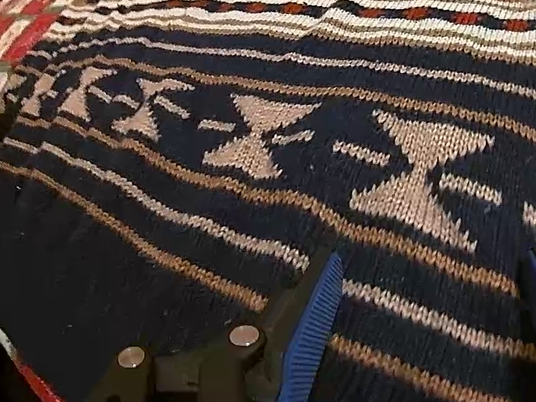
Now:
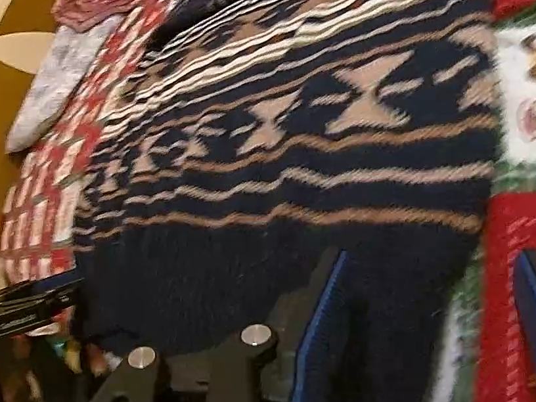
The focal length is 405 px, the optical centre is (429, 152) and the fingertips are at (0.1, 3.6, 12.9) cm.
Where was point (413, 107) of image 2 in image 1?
[486, 233]
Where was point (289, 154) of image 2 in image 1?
[283, 210]
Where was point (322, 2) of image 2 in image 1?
out of view
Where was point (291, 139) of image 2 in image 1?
[291, 189]
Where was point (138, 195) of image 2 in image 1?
[58, 146]
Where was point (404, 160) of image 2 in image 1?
[464, 310]
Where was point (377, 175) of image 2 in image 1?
[419, 314]
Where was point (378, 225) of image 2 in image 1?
[412, 387]
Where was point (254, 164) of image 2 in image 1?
[224, 193]
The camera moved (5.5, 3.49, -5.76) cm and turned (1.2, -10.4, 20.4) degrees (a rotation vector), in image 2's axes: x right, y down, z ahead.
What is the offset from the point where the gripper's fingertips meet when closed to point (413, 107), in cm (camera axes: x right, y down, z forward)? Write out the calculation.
Same point in image 1: (486, 233)
Lens distortion: small
Corrected for the turn = (486, 233) rotated by (-1.2, 10.4, -20.4) degrees = (591, 206)
Shift in x = 591 - 413 = 178 px
Pixels from centre = 591 - 429 = 162 px
Depth = (focal length · move right - pixels from centre · move ahead) / shift = (405 · 5.5 - 162 · (-5.76)) / 178 = (2227.5 - (-933.12)) / 178 = 3160.62 / 178 = 17.8 cm
Right of the camera = (x - centre x) · depth / focal length = (413 - 429) · 17.8 / 405 = -0.7 cm
Down from the camera = (y - centre y) · depth / focal length = (107 - 152) · 17.8 / 405 = -2.0 cm
Offset = (right, down, depth) - fingertips = (-0.7, -2.0, 17.8) - (0.1, 3.6, 12.9) = (-0.8, -5.6, 4.9) cm
Would the fingertips close on that exact spot? no
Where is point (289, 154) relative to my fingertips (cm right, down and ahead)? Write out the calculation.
Same point in image 1: (283, 210)
Lens distortion: small
Corrected for the turn = (283, 210) rotated by (-1.2, 10.4, -20.4) degrees = (389, 249)
Shift in x = 389 - 289 = 100 px
Pixels from centre = 389 - 429 = -40 px
Depth = (focal length · move right - pixels from centre · move ahead) / shift = (405 · 5.5 - (-40) · (-5.76)) / 100 = (2227.5 - 230.4) / 100 = 1997.1 / 100 = 20.0 cm
Right of the camera ≈ -7.2 cm
Down from the camera ≈ 0.1 cm
Offset = (right, down, depth) - fingertips = (-7.2, 0.1, 20.0) - (0.1, 3.6, 12.9) = (-7.3, -3.5, 7.1) cm
Would the fingertips close on that exact spot? no
